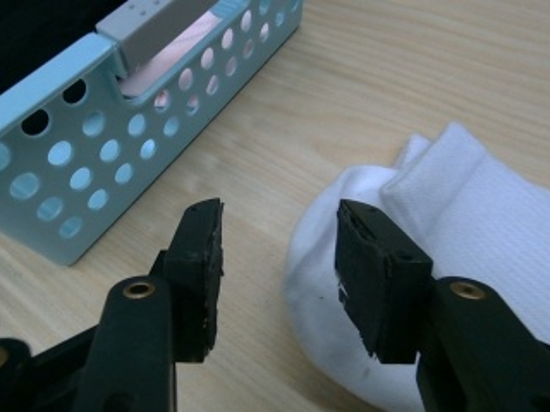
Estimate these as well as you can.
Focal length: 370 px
The spot at pixel (x=397, y=100) to the spot at pixel (x=396, y=205), how far in millimetres? 76
Does the gap between the lens and the spot at pixel (x=384, y=136) exceed 400mm? nope
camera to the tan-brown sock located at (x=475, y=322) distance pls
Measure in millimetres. no tan-brown sock visible
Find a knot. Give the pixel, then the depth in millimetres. no knot in this image
